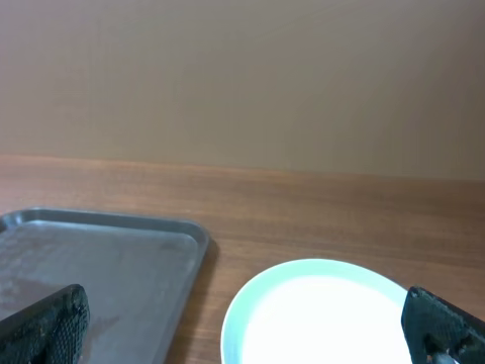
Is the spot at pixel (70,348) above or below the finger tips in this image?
below
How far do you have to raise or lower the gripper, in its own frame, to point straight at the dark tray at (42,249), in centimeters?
17.1 centimeters down
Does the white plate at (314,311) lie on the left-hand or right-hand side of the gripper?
right
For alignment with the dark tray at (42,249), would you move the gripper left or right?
left
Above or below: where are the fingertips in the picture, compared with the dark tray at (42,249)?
below
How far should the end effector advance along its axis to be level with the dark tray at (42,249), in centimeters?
25.5 centimeters
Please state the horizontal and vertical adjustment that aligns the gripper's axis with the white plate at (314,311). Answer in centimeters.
6.4 centimeters to the right and 17.0 centimeters down
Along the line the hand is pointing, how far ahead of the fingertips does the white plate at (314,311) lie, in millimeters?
159 millimeters
